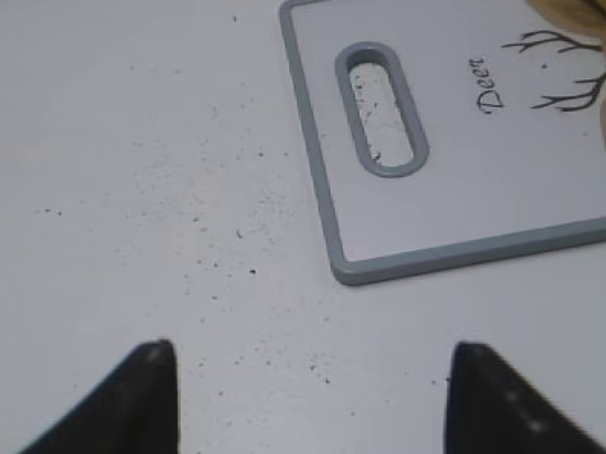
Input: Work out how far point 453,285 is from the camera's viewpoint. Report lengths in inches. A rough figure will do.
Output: Its depth is about 15 inches.
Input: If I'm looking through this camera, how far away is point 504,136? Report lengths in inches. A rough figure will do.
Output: About 17 inches.
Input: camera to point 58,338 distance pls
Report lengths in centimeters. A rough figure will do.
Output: About 39 centimeters from the camera.
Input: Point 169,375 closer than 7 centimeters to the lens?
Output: Nope
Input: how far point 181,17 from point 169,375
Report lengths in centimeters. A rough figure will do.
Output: I'd say 45 centimeters.
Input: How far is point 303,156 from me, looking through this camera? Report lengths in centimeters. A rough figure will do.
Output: Approximately 44 centimeters.
